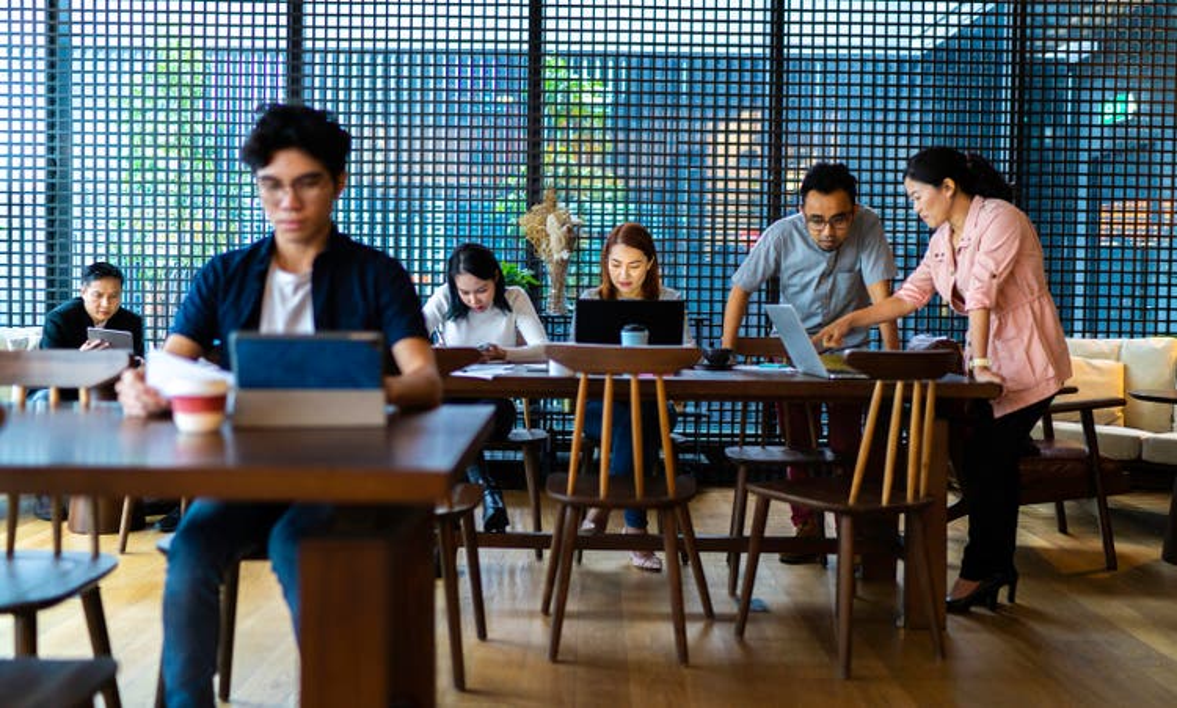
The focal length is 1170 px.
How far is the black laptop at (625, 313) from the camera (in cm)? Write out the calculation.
Endpoints: (574, 321), (685, 322)
Physical span: about 36.1 cm
Span in pixels = sqrt((685 - 574)^2 + (322 - 321)^2) = 111 px
Distance from the camera = focal length * physical span / span in pixels = 1170 * 36.1 / 111 = 380.5 cm
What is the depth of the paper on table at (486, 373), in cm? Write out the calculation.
Endpoints: (451, 373), (513, 371)
Physical span: about 19.1 cm
Span in pixels = sqrt((513 - 451)^2 + (373 - 371)^2) = 62 px
Distance from the camera = focal length * physical span / span in pixels = 1170 * 19.1 / 62 = 360.4 cm
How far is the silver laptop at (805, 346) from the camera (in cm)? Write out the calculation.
Endpoints: (766, 305), (844, 373)
Physical span: about 31.2 cm
Span in pixels = sqrt((844 - 766)^2 + (373 - 305)^2) = 103 px
Distance from the camera = focal length * physical span / span in pixels = 1170 * 31.2 / 103 = 354.4 cm
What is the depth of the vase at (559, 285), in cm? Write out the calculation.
Endpoints: (558, 255), (554, 314)
Physical span: about 30.1 cm
Span in pixels = sqrt((558 - 554)^2 + (314 - 255)^2) = 59 px
Distance from the camera = focal length * physical span / span in pixels = 1170 * 30.1 / 59 = 596.9 cm
